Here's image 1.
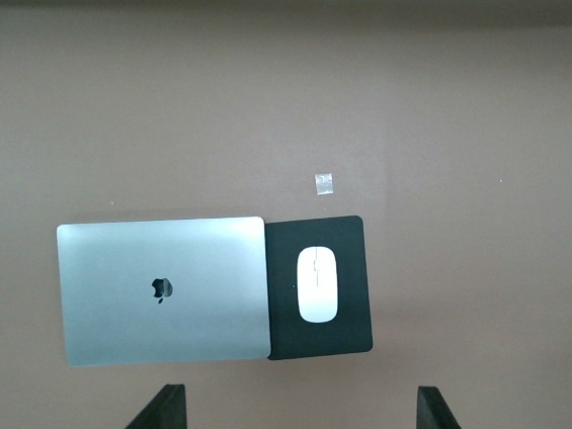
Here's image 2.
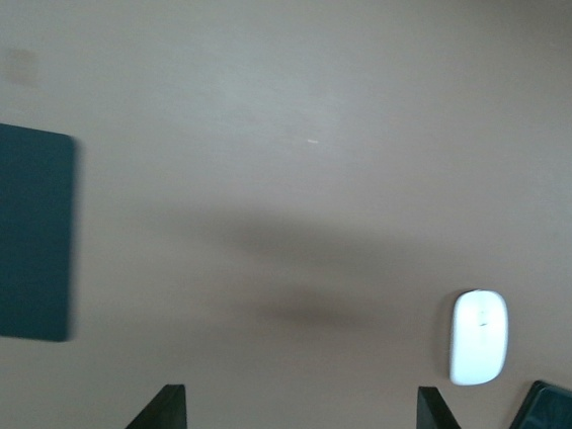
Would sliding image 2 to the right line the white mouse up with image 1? no
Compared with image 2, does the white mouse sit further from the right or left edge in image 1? right
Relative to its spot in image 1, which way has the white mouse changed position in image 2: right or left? right
